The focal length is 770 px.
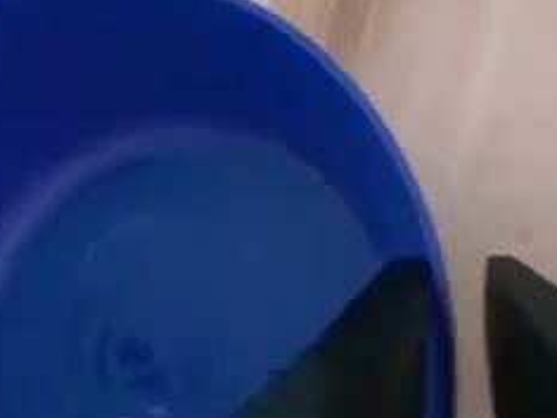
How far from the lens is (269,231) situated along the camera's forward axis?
0.510 feet

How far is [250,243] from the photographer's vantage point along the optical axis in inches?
6.14

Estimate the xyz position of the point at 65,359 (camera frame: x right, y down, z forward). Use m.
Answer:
(-0.043, 0.030, 0.166)

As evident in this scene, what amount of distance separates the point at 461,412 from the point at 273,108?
0.066 m

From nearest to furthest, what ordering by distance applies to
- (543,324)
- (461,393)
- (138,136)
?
(543,324) < (461,393) < (138,136)

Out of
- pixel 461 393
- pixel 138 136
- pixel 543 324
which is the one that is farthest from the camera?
pixel 138 136

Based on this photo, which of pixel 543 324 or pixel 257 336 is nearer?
pixel 543 324

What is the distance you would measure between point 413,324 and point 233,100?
0.077 m

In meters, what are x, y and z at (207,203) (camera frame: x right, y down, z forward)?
(-0.014, -0.001, 0.160)

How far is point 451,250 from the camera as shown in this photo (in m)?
0.146

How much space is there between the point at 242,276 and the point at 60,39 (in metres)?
0.056

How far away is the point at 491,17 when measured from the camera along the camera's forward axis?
15.0 cm

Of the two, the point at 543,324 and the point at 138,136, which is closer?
the point at 543,324

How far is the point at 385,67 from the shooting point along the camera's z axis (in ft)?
0.512

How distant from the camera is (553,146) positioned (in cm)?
14.3

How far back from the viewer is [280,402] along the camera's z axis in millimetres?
68

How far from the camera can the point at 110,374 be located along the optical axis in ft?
0.535

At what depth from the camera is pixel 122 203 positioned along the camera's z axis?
0.166m

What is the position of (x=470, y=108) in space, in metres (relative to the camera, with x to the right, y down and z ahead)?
(0.038, -0.020, 0.149)

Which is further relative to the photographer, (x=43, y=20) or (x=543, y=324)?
(x=43, y=20)

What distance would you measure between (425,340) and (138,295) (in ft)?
0.278
